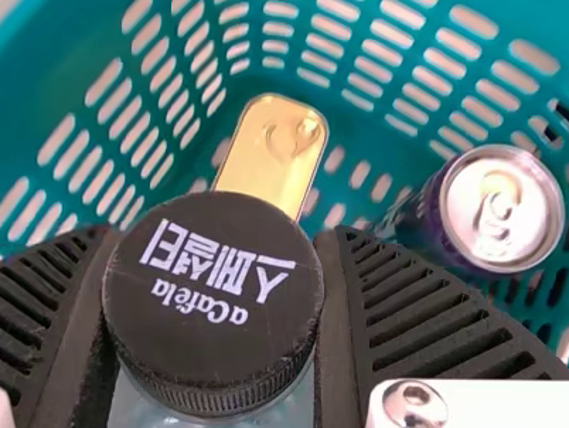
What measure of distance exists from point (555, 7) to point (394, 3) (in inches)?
3.15

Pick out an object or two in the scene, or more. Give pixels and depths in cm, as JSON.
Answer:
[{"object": "coffee bottle", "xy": [214, 302], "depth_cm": 9.7}]

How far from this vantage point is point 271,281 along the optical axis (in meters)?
0.100

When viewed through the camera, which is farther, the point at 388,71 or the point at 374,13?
the point at 388,71

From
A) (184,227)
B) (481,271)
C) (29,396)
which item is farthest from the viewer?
(481,271)

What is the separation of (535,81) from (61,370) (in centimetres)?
27.8

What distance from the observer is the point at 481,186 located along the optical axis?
242 millimetres

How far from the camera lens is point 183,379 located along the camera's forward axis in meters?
0.090

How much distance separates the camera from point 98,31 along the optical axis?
222 millimetres

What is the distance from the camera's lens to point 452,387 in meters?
0.072

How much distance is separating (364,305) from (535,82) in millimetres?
238

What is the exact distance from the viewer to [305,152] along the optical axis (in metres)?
0.346

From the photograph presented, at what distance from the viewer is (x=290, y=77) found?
385 mm

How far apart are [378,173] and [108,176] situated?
0.632 ft

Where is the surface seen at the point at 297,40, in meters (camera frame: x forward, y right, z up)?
(0.349, 0.008, 0.111)

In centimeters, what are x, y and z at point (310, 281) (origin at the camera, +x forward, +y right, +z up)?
(10.0, 0.5, -1.2)

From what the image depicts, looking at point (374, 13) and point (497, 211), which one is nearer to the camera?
point (497, 211)

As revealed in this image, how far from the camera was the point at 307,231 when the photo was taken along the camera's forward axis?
38.4 centimetres
